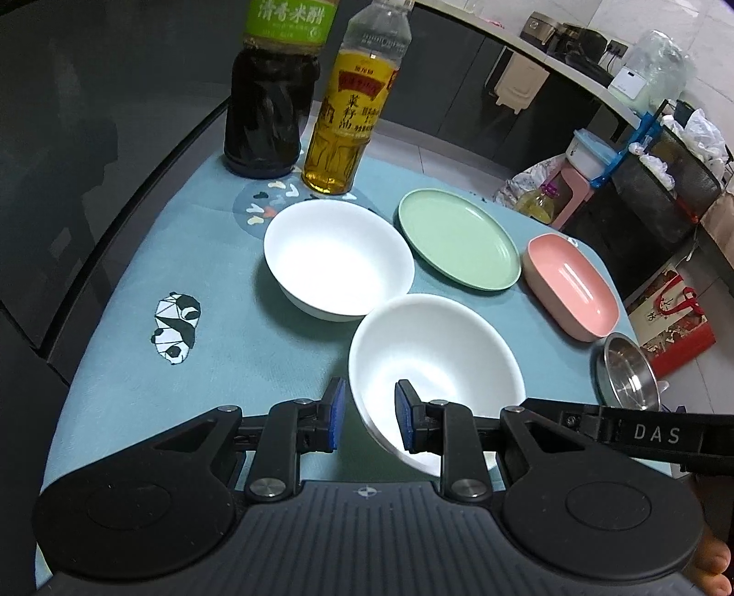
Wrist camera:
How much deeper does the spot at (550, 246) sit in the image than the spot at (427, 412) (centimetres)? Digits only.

28.2

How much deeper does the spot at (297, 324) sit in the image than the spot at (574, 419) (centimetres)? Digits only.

9.3

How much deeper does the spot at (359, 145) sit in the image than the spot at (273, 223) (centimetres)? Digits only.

7.0

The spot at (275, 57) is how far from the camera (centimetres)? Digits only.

22.2

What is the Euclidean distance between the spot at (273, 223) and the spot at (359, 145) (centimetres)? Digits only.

13.0

